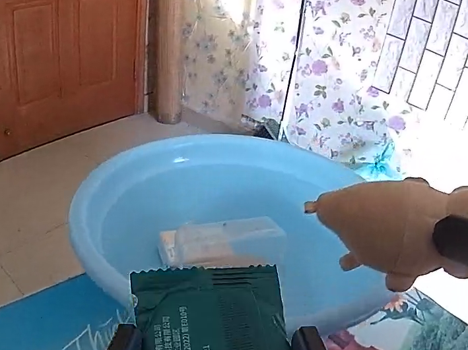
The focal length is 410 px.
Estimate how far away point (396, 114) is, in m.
1.300
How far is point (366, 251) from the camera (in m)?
0.174
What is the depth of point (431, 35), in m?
1.085
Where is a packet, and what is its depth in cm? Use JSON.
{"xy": [226, 238], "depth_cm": 32.2}
